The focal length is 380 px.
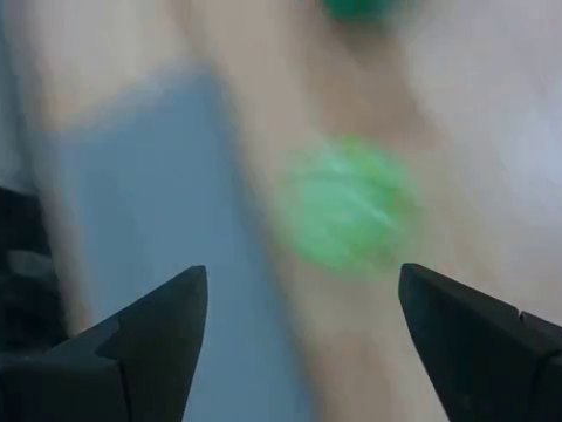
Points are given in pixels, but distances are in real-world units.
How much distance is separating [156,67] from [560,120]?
0.213m

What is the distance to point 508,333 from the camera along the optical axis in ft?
0.216

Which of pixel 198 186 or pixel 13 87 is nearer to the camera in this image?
pixel 198 186

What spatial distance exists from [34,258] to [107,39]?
155 mm

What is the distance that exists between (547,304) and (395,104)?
10.2 cm

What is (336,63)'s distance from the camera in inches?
7.44

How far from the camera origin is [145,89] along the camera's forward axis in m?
0.237

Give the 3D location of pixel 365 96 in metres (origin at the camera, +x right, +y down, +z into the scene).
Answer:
(0.040, -0.054, 0.182)

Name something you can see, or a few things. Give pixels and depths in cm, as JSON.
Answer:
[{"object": "light green cabbage-like ball", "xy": [348, 205], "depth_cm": 15.5}, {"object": "flat grey-blue slab", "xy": [137, 235], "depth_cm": 20.9}]

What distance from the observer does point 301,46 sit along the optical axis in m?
0.197

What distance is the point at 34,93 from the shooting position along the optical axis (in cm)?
28.2

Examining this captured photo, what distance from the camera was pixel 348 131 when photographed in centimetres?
18.4

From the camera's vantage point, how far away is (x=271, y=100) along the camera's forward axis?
20.1cm

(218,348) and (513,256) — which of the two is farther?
(218,348)

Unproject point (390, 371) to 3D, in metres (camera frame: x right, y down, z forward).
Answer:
(0.048, 0.070, 0.166)

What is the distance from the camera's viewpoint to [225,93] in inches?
8.03

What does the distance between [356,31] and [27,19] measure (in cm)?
27.0

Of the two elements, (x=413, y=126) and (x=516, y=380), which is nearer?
(x=516, y=380)
